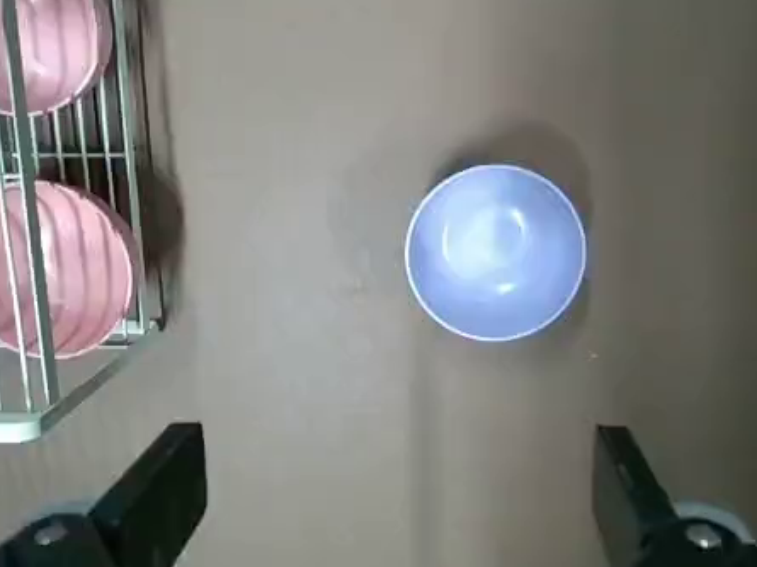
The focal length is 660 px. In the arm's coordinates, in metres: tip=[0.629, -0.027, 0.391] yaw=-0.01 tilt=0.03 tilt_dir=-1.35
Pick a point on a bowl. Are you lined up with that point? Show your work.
Bowl: pixel (494, 239)
Spot straight below the gripper: (432, 213)
Offset right in the picture ~ 0.049 m
Offset up in the picture ~ -0.021 m
Picture right, in the arm's axes = (cos(yaw), sin(yaw)) = (cos(-0.01), sin(-0.01)) = (1.000, -0.010)
Picture up, in the arm's axes = (-sin(yaw), cos(yaw)) = (0.010, 1.000)
Move = offset right * picture right + offset up * picture up = 0.049 * (1.000, -0.010) + (-0.021) * (0.010, 1.000) = (0.049, -0.021) m
Goal = tip + move = (0.629, -0.027) + (0.049, -0.021) = (0.678, -0.048) m
Length of the move = sqrt(0.049**2 + (-0.021)**2) = 0.053 m
Lined up (within 0.02 m)? 0.053 >= 0.02, so no
